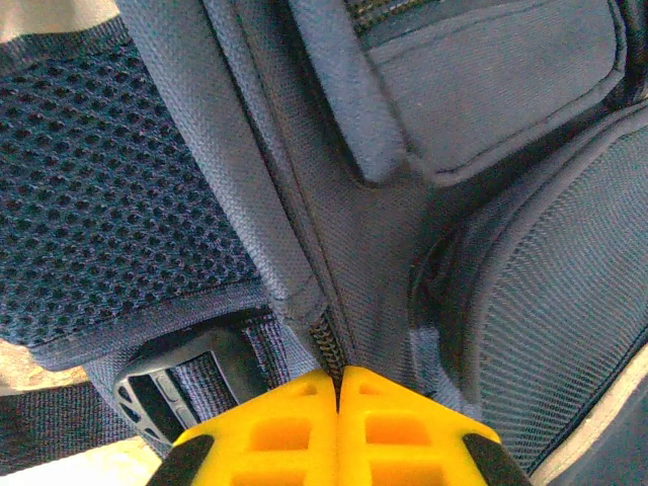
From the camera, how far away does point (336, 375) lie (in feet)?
0.28

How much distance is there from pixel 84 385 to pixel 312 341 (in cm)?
11.3

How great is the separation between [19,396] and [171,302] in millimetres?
77

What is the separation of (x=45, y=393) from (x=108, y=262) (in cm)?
7.5

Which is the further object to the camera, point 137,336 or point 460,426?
point 137,336

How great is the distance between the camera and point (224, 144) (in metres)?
0.07

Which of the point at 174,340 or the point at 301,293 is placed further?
the point at 174,340

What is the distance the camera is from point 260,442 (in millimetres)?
68

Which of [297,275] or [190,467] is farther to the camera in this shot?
[297,275]

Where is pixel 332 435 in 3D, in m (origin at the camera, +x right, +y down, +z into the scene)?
(0.001, 0.030, 0.063)

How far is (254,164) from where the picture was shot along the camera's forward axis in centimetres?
7.1

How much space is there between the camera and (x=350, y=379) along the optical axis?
0.08 metres

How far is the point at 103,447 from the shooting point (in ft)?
0.51

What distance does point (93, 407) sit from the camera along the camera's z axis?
151 millimetres

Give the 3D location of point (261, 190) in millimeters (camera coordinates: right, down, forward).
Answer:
(-12, -10, 72)

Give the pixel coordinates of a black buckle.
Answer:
(167, 390)

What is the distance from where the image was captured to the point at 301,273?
7.8cm
